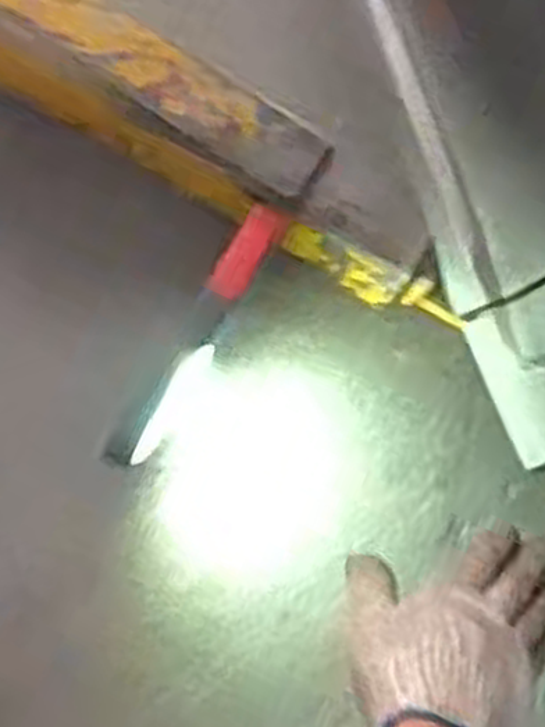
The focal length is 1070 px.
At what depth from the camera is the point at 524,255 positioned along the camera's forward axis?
2.541 ft

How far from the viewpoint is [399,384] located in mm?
1147

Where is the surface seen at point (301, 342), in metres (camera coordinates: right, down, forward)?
(0.030, -0.023, 1.144)

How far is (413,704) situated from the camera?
1.807 feet

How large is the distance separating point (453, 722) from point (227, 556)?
569 mm

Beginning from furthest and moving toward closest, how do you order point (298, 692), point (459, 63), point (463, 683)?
point (298, 692)
point (459, 63)
point (463, 683)

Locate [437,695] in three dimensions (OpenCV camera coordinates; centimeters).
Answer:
(8.1, 16.2, 56.3)

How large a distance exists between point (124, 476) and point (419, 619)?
20.69 inches

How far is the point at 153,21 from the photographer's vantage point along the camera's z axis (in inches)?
52.21

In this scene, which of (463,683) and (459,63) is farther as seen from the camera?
(459,63)

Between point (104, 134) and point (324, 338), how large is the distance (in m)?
0.315

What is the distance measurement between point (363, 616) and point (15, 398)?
0.590m

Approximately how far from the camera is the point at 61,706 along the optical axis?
3.382 feet

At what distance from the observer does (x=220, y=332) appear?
105.0 cm

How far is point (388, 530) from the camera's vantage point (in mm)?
1123

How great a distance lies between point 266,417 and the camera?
1.127m

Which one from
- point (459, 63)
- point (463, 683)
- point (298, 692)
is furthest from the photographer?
point (298, 692)

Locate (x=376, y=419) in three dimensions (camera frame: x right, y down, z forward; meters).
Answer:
(0.108, 0.056, 1.144)

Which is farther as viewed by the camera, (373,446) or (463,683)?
(373,446)

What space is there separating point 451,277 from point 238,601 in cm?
41.9

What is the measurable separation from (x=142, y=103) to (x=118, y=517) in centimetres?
41.0

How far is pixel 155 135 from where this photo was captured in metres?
1.067
